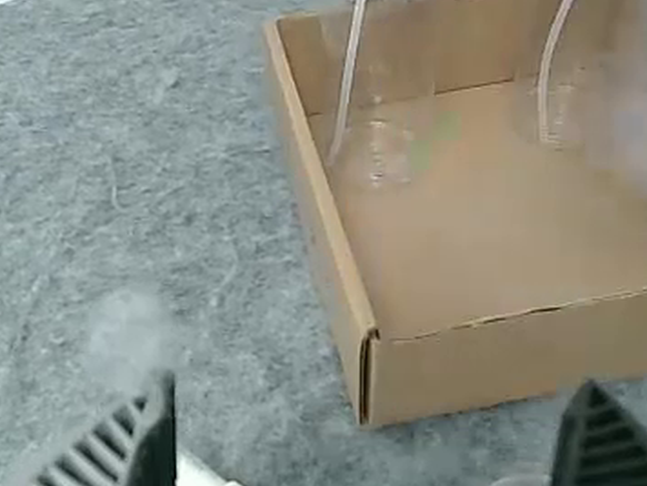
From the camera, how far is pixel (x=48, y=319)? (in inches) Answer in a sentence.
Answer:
Seen from the camera, pixel (x=48, y=319) lies at a depth of 11.5 inches.
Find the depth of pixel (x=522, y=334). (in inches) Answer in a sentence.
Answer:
The camera sees pixel (x=522, y=334) at a depth of 9.0 inches.
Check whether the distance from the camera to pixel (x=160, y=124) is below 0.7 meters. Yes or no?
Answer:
yes
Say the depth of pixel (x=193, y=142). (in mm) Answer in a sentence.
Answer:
The depth of pixel (x=193, y=142) is 352 millimeters.
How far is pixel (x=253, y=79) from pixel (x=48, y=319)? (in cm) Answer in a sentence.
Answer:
Taking depth into account, pixel (x=253, y=79) and pixel (x=48, y=319) are 15.2 centimeters apart.
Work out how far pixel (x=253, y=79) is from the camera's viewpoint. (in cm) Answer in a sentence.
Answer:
The estimated depth of pixel (x=253, y=79) from the camera is 38.0 centimeters.
